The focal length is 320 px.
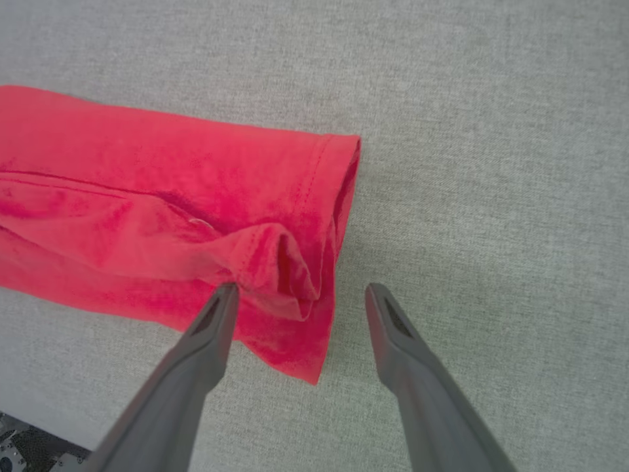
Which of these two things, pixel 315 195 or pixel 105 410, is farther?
pixel 105 410

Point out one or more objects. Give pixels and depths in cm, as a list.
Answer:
- garment (109,183): 16.6 cm

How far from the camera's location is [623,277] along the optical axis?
0.146m

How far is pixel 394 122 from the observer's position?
0.164 metres

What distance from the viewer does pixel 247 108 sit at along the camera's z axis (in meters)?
0.174

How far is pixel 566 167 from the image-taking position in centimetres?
15.2

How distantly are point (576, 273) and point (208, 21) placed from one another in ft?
0.755

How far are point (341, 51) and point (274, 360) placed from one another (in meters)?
0.161

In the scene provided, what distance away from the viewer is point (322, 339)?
0.151 m

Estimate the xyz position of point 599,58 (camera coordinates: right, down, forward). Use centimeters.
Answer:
(13.8, -8.6, 15.8)

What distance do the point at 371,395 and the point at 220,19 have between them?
0.720ft

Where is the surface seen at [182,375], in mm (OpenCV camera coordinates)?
(-29, 31, 71)

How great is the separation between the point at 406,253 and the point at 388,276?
0.047 feet

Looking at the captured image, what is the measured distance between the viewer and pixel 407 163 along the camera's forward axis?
161 mm

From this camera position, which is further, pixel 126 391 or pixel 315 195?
pixel 126 391

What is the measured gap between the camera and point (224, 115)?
175 millimetres

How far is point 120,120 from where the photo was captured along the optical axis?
16.7 centimetres
